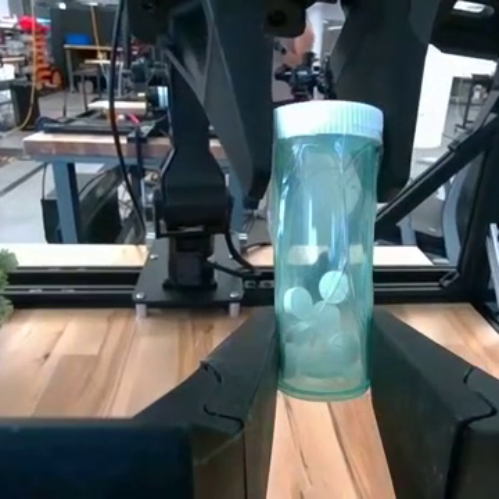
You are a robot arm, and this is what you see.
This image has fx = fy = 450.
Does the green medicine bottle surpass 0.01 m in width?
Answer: Yes.
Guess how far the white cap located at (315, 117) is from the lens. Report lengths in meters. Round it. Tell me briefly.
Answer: About 0.09 m.
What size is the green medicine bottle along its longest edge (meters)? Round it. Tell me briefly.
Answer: About 0.06 m.
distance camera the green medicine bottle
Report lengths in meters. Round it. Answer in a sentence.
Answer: The green medicine bottle sits about 0.09 m away.
